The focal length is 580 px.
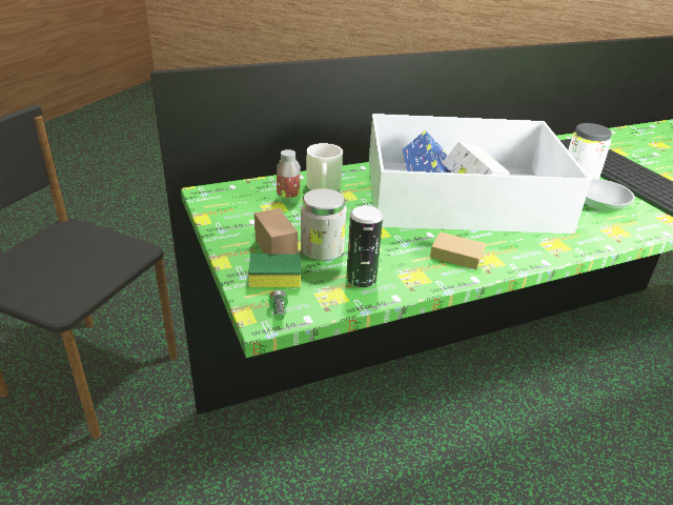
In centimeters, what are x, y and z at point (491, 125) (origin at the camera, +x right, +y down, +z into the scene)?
(36.0, -29.4, 134.8)

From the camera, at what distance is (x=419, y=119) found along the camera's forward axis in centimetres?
133.9

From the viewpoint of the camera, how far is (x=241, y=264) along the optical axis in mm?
1029

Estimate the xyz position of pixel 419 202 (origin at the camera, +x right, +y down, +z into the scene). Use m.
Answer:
(0.160, -0.096, 1.124)

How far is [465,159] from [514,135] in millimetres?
274

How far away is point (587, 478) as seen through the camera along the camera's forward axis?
174.3cm

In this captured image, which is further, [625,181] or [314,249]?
[625,181]

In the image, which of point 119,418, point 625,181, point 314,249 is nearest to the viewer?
point 314,249

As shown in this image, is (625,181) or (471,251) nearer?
(471,251)

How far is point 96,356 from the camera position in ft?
6.86

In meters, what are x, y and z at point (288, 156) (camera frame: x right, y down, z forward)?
(-0.095, -0.192, 1.167)

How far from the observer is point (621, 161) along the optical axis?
143.0 cm

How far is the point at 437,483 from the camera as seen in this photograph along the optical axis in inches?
67.37

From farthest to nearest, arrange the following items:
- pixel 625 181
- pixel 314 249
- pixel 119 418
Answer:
pixel 119 418 → pixel 625 181 → pixel 314 249

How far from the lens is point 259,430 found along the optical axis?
72.69 inches

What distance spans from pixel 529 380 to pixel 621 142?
35.73 inches

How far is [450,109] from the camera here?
5.370 feet

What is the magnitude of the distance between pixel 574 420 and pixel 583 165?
3.287 feet

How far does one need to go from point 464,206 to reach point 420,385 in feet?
3.47

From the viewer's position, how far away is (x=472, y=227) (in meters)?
1.16

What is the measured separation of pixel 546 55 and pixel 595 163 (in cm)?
51.4

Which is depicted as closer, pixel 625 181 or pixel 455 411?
pixel 625 181

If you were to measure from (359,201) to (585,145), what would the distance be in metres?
0.52
